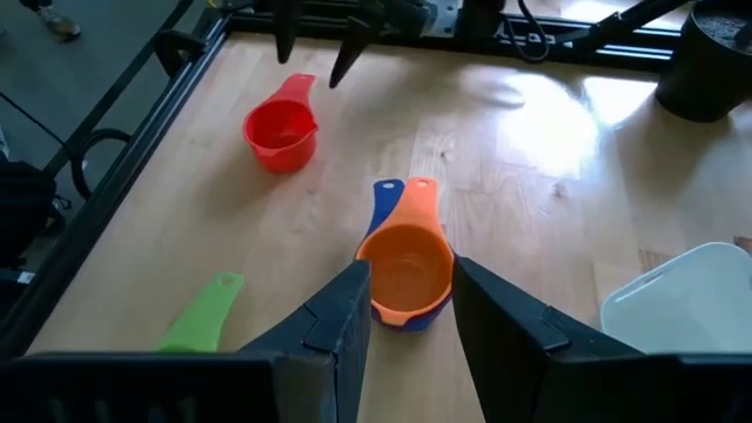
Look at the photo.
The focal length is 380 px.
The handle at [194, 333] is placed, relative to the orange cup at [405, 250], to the left in this shot.
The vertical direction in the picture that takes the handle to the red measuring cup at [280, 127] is up.
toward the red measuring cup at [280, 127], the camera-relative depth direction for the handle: farther
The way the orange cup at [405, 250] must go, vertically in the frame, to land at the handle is down.
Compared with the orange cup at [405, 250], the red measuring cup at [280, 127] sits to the left in the photo.
